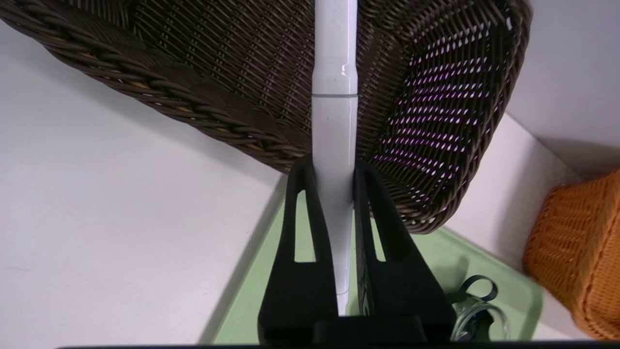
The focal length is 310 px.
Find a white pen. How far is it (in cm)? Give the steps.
Position in the image: (334, 120)
Edge pixels: (312, 157), (354, 157)
Size in the image = 354 − 312 = 42 px
Physical size ≈ 1.6 cm
Distance = focal length × physical size ÷ size in the image = 310 × 1.6 ÷ 42 = 11.8 cm
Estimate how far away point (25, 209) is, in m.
0.219
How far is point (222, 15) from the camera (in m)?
0.244
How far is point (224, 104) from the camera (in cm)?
18.5
